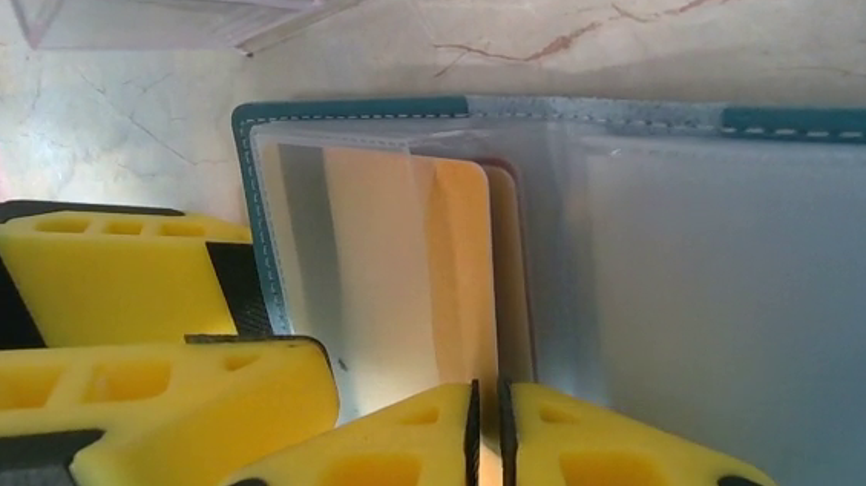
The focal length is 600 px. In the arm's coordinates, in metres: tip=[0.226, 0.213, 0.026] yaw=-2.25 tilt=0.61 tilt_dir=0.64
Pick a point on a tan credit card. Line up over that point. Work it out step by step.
Tan credit card: pixel (454, 262)
Going straight down, the gripper lands at: (517, 385)
Error right in the image ≈ -0.010 m
Error up in the image ≈ 0.020 m
Image right, in the arm's axes = (cos(yaw), sin(yaw)) = (cos(-2.25), sin(-2.25)) = (-0.628, -0.778)
Image up, in the arm's axes = (-sin(yaw), cos(yaw)) = (0.778, -0.628)
Move = error right * image right + error up * image up = -0.010 * (-0.628, -0.778) + 0.020 * (0.778, -0.628) = (0.022, -0.005) m
Target = tip + move = (0.226, 0.213) + (0.022, -0.005) = (0.248, 0.208) m
Distance to move = sqrt(0.022^2 + (-0.005)^2) = 0.023 m
Lined up to begin with (within 0.02 m)? 0.023 >= 0.02, so no
